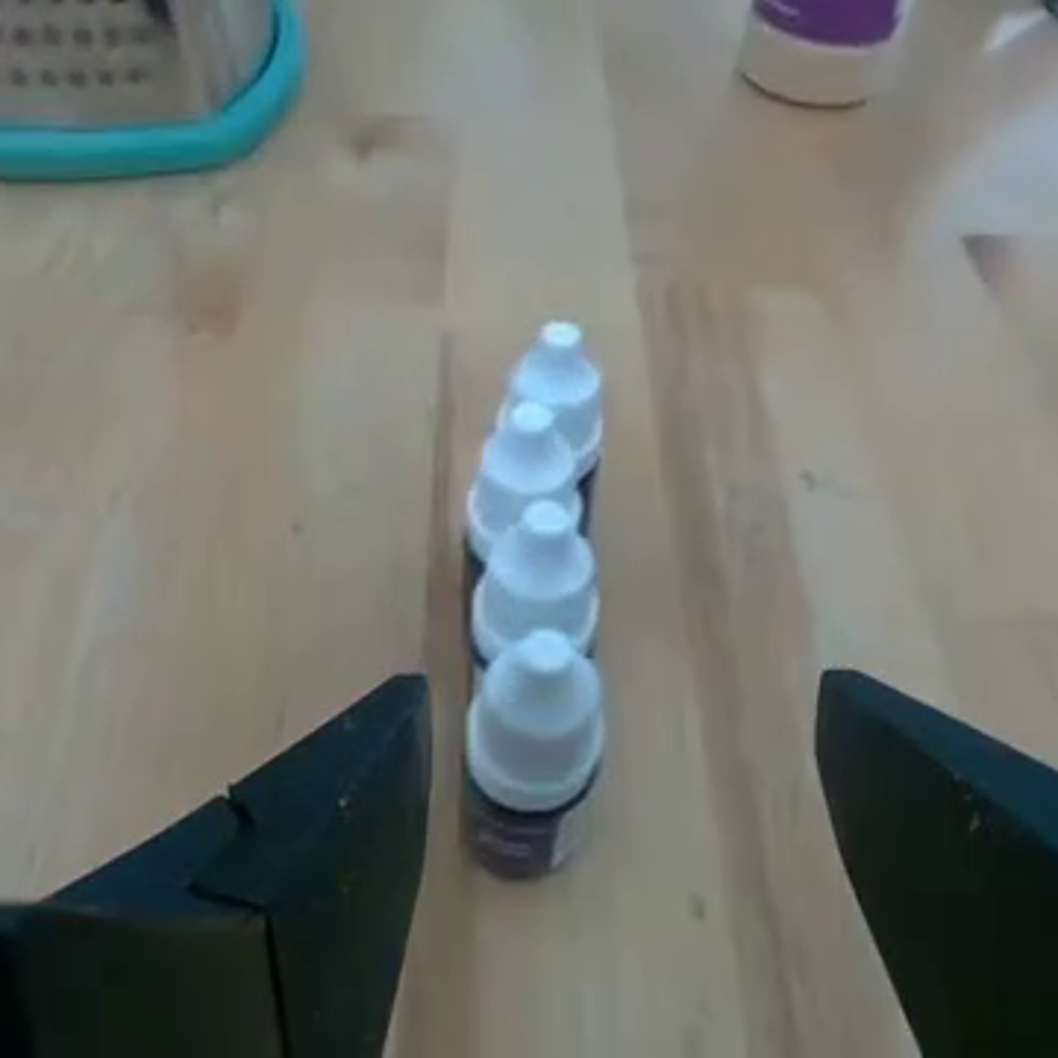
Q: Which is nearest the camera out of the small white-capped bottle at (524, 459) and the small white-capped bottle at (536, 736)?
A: the small white-capped bottle at (536, 736)
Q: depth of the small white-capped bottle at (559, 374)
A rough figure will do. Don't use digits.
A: six inches
